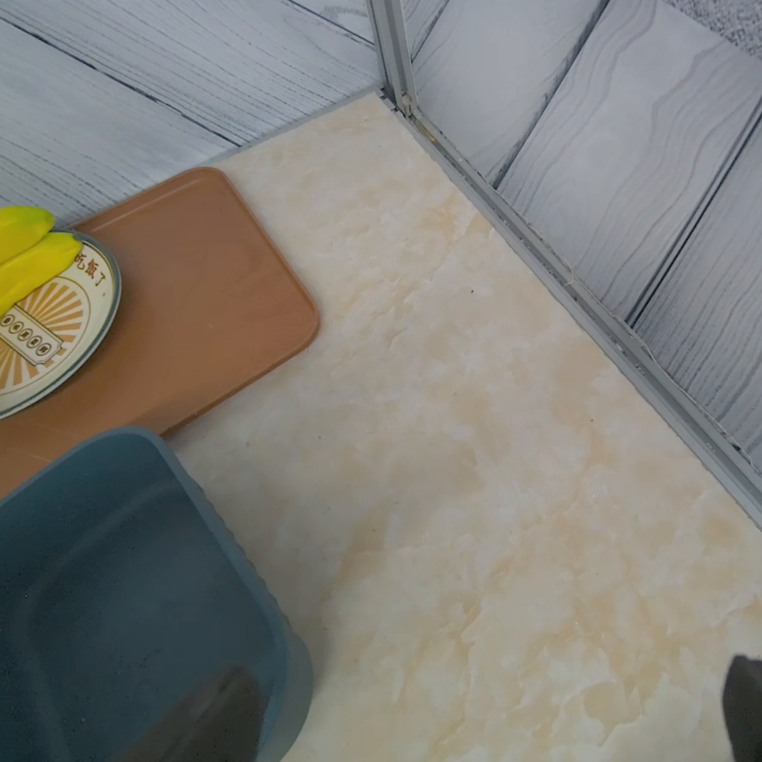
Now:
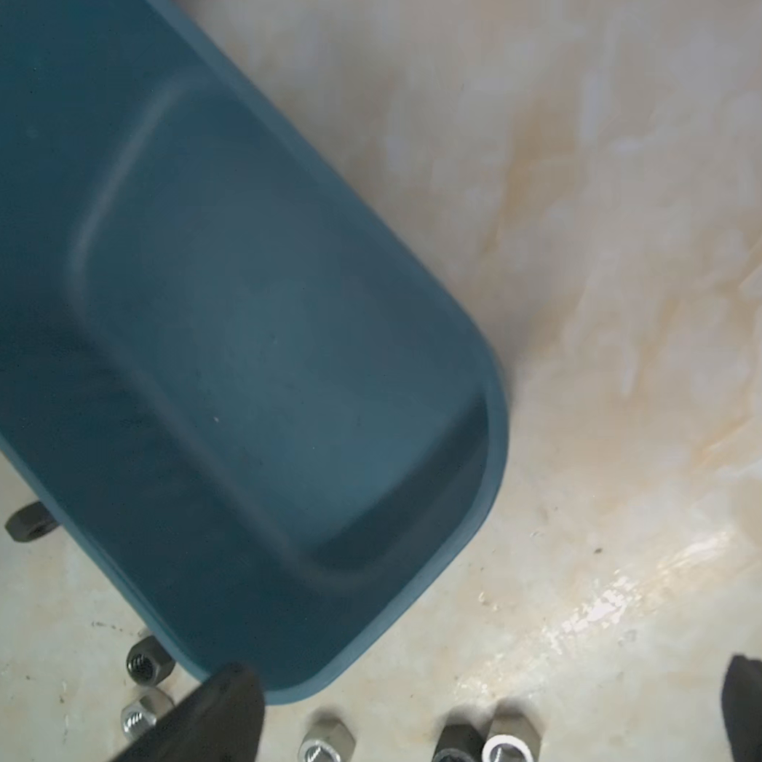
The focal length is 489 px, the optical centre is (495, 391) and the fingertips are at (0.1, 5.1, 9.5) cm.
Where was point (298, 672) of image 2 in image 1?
out of view
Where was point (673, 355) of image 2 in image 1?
[423, 675]
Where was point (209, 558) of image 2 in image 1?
out of view
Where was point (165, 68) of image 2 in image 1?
[153, 480]
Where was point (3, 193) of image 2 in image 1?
[17, 545]
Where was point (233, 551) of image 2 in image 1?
out of view
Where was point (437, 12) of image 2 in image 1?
[322, 471]
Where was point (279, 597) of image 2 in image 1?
out of view
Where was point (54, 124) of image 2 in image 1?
[73, 508]
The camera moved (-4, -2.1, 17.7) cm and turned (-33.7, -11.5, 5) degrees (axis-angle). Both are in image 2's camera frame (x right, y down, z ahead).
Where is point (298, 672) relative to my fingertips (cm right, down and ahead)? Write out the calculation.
Same point in image 1: out of view, so can't triangulate
Depth by eye ≈ 18.7 cm
Right of the camera ≈ -7.5 cm
Down from the camera ≈ 10.0 cm
Offset = (right, down, depth) - fingertips = (-7.5, 10.0, 18.7) - (0.1, 5.1, 9.5) = (-7.6, 4.9, 9.2) cm
Between the fingers? no
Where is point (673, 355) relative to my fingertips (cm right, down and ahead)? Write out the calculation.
Same point in image 1: (423, 675)
Lens distortion: small
Without the rotation = (423, 675) rotated by (33.7, 11.5, -5) degrees = (537, 360)
Disparity in x = 537 - 673 = -136 px
Pixels from centre = 537 - 495 = 42 px
Depth = (focal length · move right - pixels from centre · move ahead) / disparity = (489 · (-4) - 42 · 17.7) / (-136) = (-1956 - 743.4) / (-136) = -2699.4 / (-136) = 19.8 cm
Right of the camera = (x - centre x) · depth / focal length = (673 - 495) · 19.8 / 489 = 7.2 cm
Down from the camera = (y - centre y) · depth / focal length = (355 - 391) · 19.8 / 489 = -1.5 cm
Offset = (right, down, depth) - fingertips = (7.2, -1.5, 19.8) - (0.1, 5.1, 9.5) = (7.1, -6.6, 10.3) cm
Between the fingers? no
